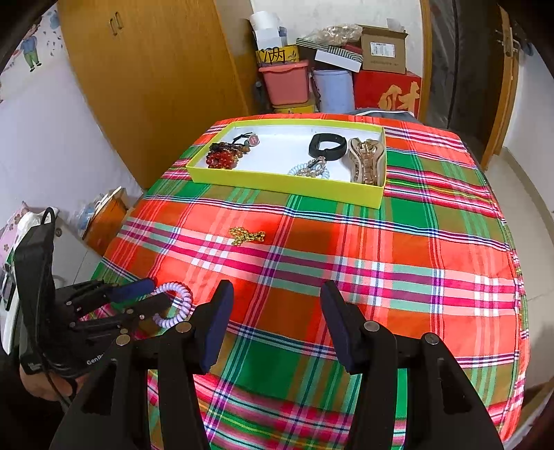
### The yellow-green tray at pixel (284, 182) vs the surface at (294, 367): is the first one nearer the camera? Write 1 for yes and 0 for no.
0

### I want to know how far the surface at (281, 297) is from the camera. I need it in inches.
Estimated at 7.2 in.

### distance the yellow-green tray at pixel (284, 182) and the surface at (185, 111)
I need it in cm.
74.1 cm or so.

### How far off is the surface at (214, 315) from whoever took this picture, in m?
The surface at (214, 315) sits about 0.086 m away.

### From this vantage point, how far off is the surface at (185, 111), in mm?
Depth: 713 mm.

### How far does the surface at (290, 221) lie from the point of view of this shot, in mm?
The depth is 234 mm.

